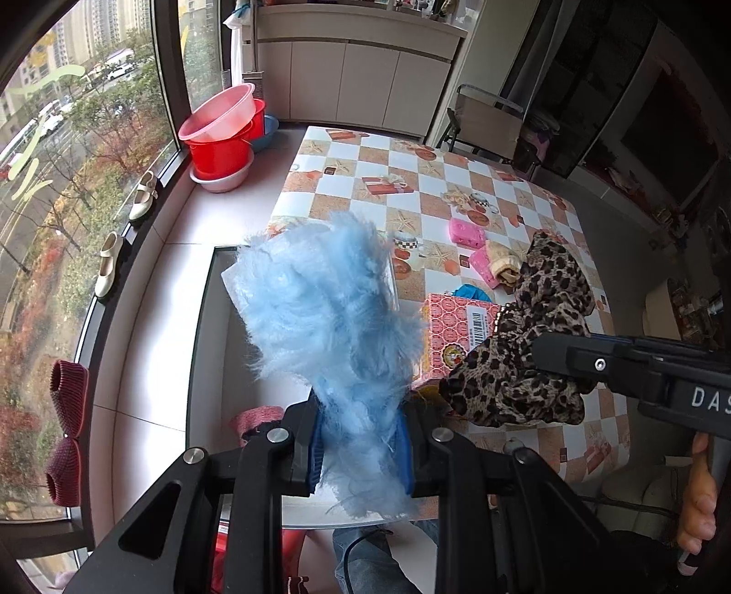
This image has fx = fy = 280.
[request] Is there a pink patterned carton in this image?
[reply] yes
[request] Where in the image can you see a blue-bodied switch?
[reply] not in this picture
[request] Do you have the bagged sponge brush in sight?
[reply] no
